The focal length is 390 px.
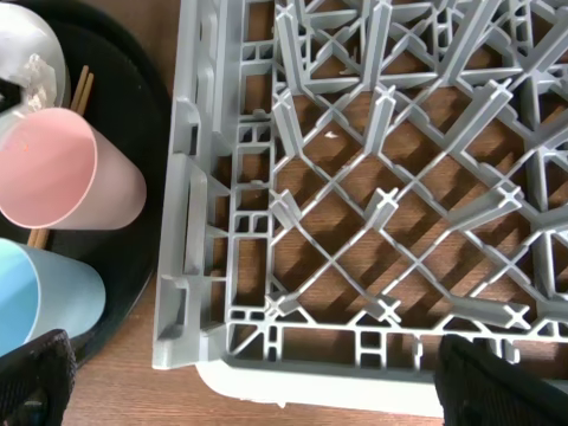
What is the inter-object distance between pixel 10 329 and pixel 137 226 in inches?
4.57

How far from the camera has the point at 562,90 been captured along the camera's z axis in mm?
271

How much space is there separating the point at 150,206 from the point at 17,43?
0.220 meters

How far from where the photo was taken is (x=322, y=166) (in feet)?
0.972

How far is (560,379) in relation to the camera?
0.253m

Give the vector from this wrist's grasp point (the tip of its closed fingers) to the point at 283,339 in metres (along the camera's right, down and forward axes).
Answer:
(0.007, 0.055, 0.181)

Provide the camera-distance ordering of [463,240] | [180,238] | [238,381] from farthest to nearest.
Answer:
[463,240] → [238,381] → [180,238]

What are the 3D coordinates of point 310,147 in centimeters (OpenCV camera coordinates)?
(2.0, -5.1, 29.9)

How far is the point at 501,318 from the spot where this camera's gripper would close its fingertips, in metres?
0.139

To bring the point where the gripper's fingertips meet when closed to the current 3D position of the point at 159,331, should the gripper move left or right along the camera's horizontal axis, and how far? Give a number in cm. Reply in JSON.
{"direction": "left", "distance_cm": 5.5}

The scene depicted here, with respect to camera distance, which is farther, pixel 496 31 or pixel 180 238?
pixel 496 31

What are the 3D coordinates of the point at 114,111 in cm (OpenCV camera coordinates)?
(-15.1, -9.0, 32.8)

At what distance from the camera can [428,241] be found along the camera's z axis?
278mm

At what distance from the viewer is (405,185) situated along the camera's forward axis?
285mm

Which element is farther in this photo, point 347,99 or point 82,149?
point 347,99

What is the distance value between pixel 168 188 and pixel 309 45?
17.3 centimetres

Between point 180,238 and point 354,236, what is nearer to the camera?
point 180,238

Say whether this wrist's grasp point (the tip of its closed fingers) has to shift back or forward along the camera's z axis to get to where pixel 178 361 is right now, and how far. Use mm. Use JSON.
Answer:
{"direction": "forward", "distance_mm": 102}

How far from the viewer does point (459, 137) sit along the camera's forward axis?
25.0 cm

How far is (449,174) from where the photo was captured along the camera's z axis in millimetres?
284

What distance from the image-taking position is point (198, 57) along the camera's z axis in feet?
0.742

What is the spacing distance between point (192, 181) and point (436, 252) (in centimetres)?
17.4

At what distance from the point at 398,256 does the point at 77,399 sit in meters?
0.268

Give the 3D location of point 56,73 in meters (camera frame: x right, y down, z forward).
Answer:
(-0.212, -0.130, 0.339)

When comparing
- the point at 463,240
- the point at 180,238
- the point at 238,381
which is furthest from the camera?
the point at 463,240

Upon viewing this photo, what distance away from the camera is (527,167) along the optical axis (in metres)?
0.271

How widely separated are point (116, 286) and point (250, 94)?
7.48 inches
